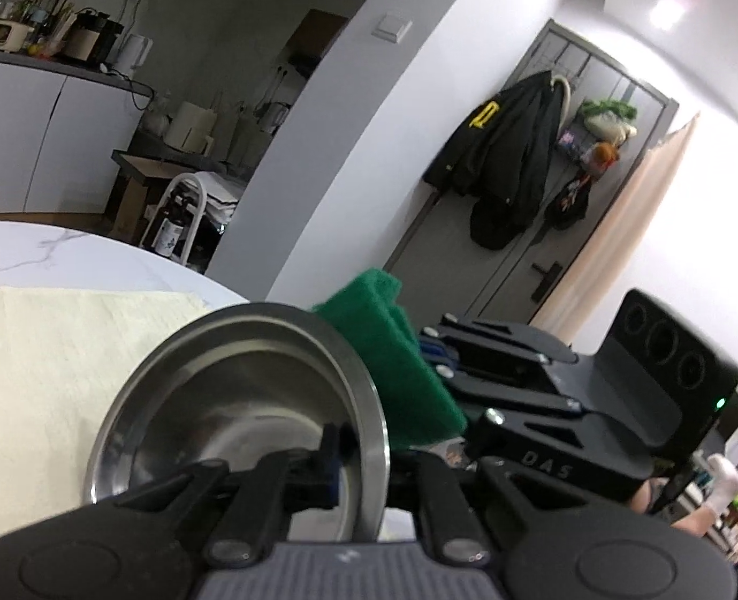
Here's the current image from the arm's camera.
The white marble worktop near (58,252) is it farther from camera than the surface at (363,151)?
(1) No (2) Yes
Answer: 1
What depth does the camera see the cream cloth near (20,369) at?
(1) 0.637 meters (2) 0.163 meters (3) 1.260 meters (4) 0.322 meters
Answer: 2
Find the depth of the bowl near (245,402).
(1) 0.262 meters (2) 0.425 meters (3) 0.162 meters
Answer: 3
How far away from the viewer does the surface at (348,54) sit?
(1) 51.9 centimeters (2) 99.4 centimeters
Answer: 2
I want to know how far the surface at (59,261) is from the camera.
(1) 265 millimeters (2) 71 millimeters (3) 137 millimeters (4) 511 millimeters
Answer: 1
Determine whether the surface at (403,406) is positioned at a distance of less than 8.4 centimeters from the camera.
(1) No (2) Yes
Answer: 1
